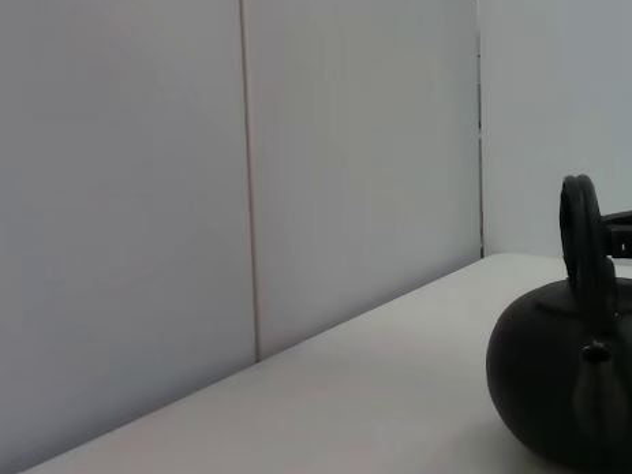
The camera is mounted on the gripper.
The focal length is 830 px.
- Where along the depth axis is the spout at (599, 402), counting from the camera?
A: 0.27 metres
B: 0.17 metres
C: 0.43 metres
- C: 0.43 metres
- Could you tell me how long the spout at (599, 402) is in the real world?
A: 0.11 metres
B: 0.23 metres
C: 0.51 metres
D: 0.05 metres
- D: 0.05 metres
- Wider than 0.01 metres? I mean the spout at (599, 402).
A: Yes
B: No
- A: Yes
